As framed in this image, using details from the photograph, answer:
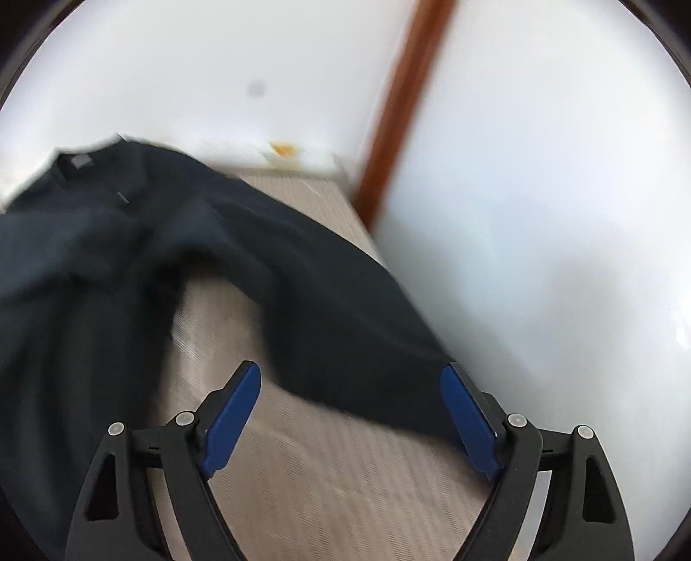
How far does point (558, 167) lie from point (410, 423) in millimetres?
282

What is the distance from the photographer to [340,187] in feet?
1.672

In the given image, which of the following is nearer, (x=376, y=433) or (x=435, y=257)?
(x=376, y=433)

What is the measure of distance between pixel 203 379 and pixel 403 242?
14.44 inches

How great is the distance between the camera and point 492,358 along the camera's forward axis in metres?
0.291

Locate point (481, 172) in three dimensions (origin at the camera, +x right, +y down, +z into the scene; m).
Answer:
(0.161, -0.152, 0.281)

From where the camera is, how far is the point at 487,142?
0.858ft

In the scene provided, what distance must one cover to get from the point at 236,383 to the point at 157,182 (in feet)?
1.185

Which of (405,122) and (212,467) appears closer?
(212,467)

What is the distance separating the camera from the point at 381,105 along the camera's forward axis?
1.300 feet

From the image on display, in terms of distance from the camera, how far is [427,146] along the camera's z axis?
1.170ft

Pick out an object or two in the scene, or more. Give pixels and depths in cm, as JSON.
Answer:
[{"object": "bed cover", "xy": [324, 466], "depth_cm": 16.0}, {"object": "brown wooden strip", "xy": [402, 99], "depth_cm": 35.3}, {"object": "white wall", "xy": [540, 216], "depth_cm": 22.0}]

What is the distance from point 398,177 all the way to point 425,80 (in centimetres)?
18.5

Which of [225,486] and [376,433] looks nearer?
[225,486]

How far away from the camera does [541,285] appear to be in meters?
0.229

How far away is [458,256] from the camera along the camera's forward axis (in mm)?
336

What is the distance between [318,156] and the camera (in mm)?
446

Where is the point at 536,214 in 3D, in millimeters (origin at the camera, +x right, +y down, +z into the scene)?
(194, -84, 224)
